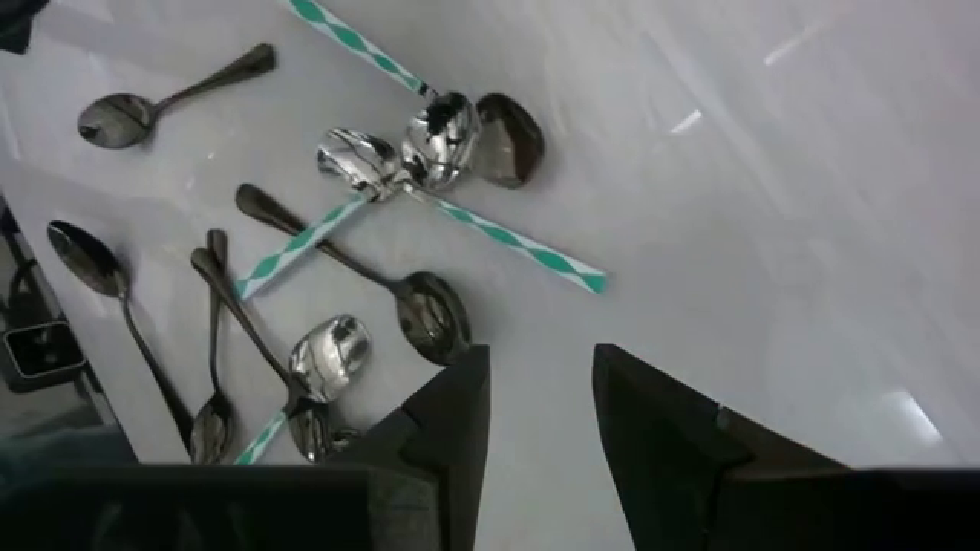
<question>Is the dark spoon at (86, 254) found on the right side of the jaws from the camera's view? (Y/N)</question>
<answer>N</answer>
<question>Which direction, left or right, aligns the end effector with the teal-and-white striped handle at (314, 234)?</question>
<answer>left</answer>
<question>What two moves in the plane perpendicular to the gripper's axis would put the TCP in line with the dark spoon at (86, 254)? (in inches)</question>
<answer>left by 12.3 inches / down by 2.2 inches</answer>
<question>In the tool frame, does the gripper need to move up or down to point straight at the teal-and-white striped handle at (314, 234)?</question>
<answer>down</answer>
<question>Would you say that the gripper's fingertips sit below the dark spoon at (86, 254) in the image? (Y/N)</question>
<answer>Y</answer>
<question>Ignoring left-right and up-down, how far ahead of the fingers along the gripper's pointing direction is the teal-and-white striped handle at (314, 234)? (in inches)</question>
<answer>7.4 inches</answer>
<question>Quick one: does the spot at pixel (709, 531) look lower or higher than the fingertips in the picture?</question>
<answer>lower</answer>
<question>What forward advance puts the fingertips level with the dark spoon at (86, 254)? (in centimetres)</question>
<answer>24.9 centimetres</answer>
